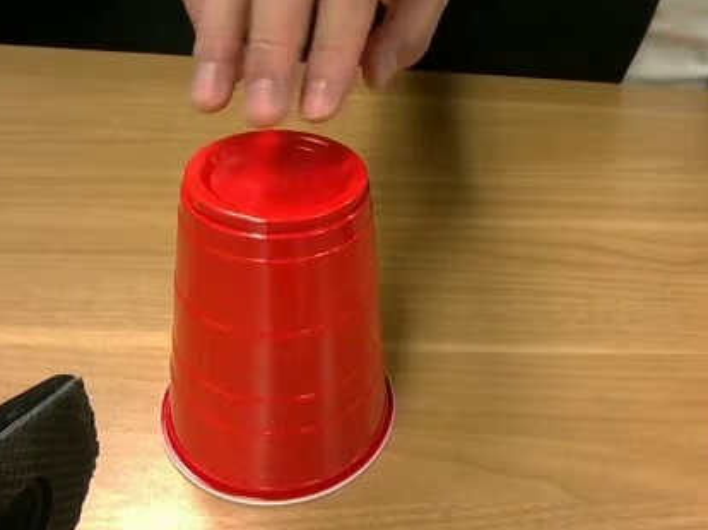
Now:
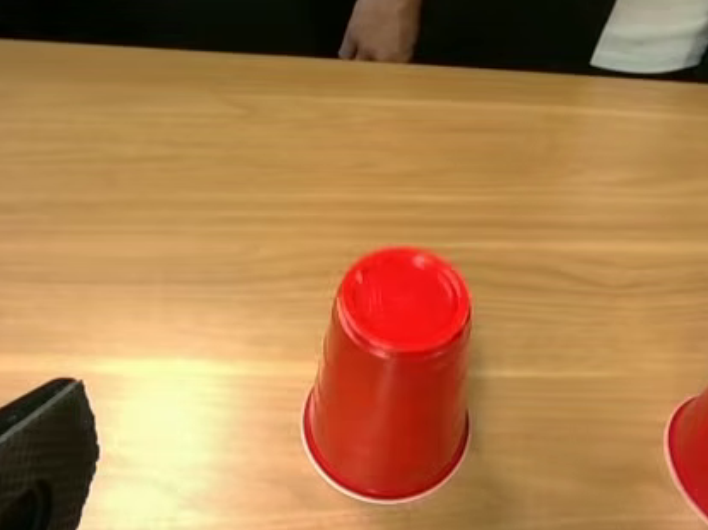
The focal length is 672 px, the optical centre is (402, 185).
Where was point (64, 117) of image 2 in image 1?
[28, 102]
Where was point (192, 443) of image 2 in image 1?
[134, 422]
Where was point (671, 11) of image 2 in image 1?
[693, 17]
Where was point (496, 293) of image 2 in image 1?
[532, 267]
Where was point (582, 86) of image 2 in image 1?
[605, 91]
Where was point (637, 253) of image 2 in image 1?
[695, 233]
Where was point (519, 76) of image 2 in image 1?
[536, 81]
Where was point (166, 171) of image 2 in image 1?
[138, 149]
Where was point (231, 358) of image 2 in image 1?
hidden
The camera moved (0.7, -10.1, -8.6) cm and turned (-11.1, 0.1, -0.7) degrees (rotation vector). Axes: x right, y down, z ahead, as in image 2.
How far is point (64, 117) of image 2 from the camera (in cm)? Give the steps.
Match in image 1: (28, 102)
Lens distortion: small
With the camera's turn undone = (28, 102) rotated by (11.1, -0.1, 0.7) degrees = (11, -40)
Disparity in y = -40 - 117 = -157 px
Pixels from centre = -40 - 185 = -225 px
Depth = (focal length * move down - pixels from centre * move ahead) / disparity = (672 * (-10.1) - (-225) * (-8.6)) / (-157) = (-6787.2 - 1935) / (-157) = -8722.2 / (-157) = 55.6 cm
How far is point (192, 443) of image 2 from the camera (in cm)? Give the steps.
Match in image 1: (134, 422)
Lens distortion: small
With the camera's turn undone = (134, 422) rotated by (11.1, -0.1, 0.7) degrees = (143, 280)
Disparity in y = 280 - 443 = -163 px
Pixels from centre = 280 - 185 = 95 px
Depth = (focal length * move down - pixels from centre * move ahead) / disparity = (672 * (-10.1) - 95 * (-8.6)) / (-163) = (-6787.2 - (-817)) / (-163) = -5970.2 / (-163) = 36.6 cm
